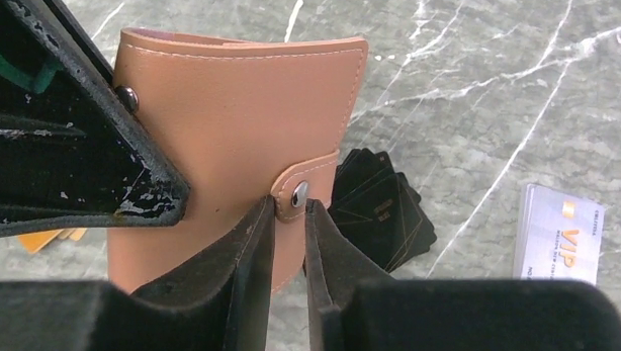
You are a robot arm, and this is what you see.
Estimate depth: the spot at pixel [594, 125]. Roughly is fine. Answer in a sentence. The spot at pixel [594, 125] appears at a camera distance of 34 centimetres.
Is the silver-grey card @ [561, 236] nearer to the camera than the spot at pixel [16, 21], or the other way round? Answer in a sentence. The spot at pixel [16, 21] and the silver-grey card @ [561, 236] differ in depth, and the closer of them is the spot at pixel [16, 21].
the depth at the spot at pixel [469, 74]? Roughly is fine. Answer in a sentence. The distance between the lens and the spot at pixel [469, 74] is 33 centimetres.
Tell me if the spot at pixel [230, 127] is beyond 9 centimetres from the camera. Return a boolean. true
Answer this for the image: the spot at pixel [151, 200] closer to the camera than the spot at pixel [337, 265]? Return a boolean. false
